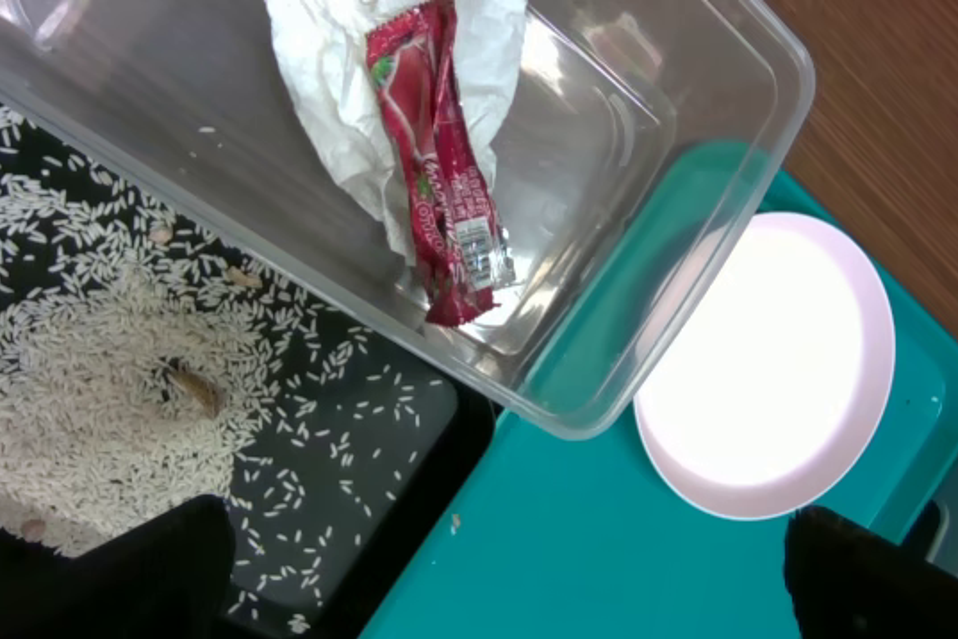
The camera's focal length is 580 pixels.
- gripper line to the white napkin located at (322, 27), vertical (wrist cam): 77 millimetres up.
- Own-frame vertical TCP shift toward the large teal tray located at (584, 559): Down.
- the white napkin located at (322, 27) left/right from fingers: 79 millimetres left.
- the large teal tray located at (584, 559) forward separation from fingertips along the gripper's pointing direction: 179 millimetres.
